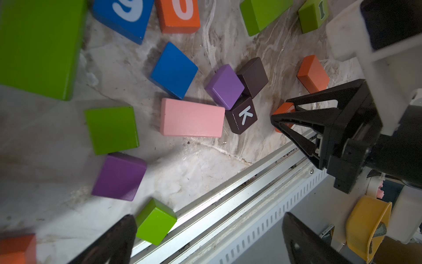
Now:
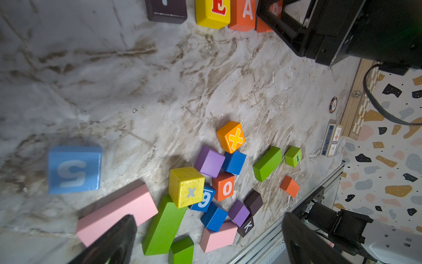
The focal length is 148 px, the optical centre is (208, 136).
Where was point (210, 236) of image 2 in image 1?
[166, 102]
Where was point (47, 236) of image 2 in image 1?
out of view
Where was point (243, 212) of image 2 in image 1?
[231, 79]
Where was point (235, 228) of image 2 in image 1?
[221, 108]
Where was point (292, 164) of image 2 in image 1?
[314, 24]
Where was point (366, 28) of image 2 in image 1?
out of view
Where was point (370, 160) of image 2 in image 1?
out of view
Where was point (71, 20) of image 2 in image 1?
out of view
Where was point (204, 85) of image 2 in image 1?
out of view
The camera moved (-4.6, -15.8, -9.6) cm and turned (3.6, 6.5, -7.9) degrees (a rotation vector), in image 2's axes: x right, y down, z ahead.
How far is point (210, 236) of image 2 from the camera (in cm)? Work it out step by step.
In image 1: (166, 102)
Lens distortion: small, but non-square pixels can throw off triangulation
Estimated depth ≈ 21.3 cm
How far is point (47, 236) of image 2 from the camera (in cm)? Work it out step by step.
In image 1: out of view, so can't triangulate
Estimated depth ≈ 12.2 cm
